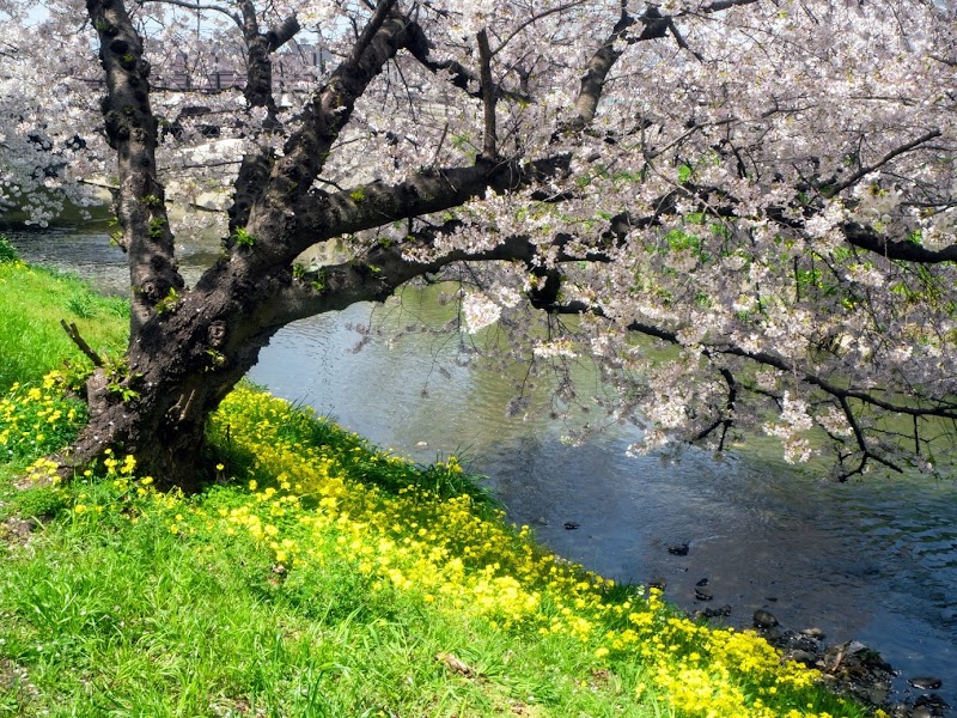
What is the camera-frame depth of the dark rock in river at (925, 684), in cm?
696.5
